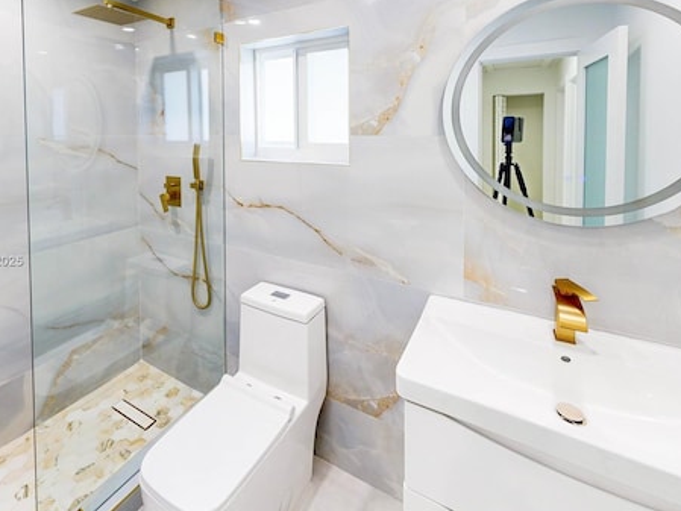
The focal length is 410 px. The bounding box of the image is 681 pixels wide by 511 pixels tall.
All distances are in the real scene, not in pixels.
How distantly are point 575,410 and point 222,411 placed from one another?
3.54 feet

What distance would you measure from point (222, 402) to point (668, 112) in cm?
157

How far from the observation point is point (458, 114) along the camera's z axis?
1.29 metres

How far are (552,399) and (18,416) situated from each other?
2151 mm

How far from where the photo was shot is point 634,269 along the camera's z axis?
1152 millimetres

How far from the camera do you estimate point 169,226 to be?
1.82m

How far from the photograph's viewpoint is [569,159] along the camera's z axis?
1.19m

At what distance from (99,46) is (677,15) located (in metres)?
1.87

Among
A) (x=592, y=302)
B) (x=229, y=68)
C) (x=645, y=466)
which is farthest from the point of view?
(x=229, y=68)

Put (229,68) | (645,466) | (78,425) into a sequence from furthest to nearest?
(229,68) > (78,425) > (645,466)

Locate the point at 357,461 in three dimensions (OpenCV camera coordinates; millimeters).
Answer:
(63, 856, 1699)

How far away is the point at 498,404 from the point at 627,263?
2.00 ft

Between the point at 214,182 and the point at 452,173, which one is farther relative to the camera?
the point at 214,182

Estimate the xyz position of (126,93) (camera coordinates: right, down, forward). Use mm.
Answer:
(-911, -687, 1698)

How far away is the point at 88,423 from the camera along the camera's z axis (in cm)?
151

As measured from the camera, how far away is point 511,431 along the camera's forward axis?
0.82 m

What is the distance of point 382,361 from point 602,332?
71 centimetres

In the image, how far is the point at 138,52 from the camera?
1.69 metres

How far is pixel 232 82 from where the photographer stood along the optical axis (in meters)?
1.73

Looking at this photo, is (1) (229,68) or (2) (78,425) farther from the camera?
(1) (229,68)

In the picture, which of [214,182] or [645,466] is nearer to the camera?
[645,466]

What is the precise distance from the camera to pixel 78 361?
1.55m

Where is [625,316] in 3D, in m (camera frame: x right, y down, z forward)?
(0.77, 0.17, 1.18)
